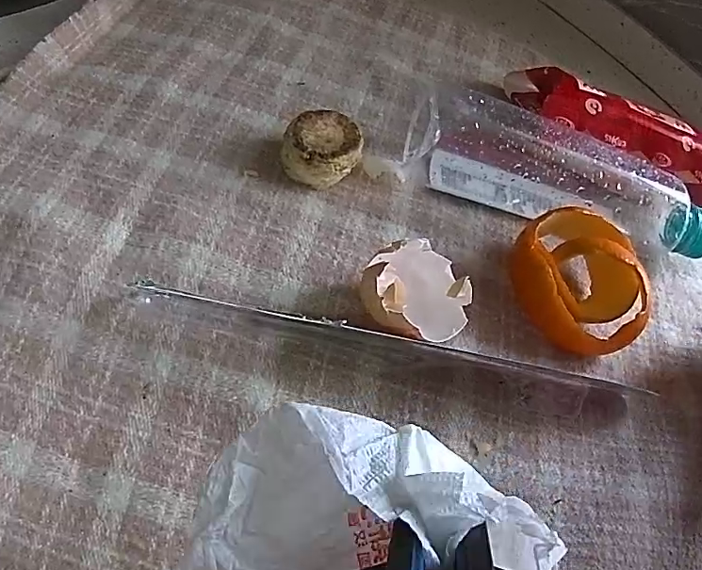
distant one of the spot at <418, 530>, the spot at <612, 370> ... the spot at <612, 370>
the spot at <453, 165> distance from lens ... 274 mm
nearest pick (the spot at <612, 400>, the spot at <276, 29>) ... the spot at <612, 400>
the spot at <132, 172> camera depth ... 253 mm
sensor-to-spot at <90, 557> distance ... 157 mm
Euclidean the spot at <418, 530>–the spot at <132, 172> ... 213 mm
line length the spot at <276, 29> to the spot at <453, 165> ... 166 mm
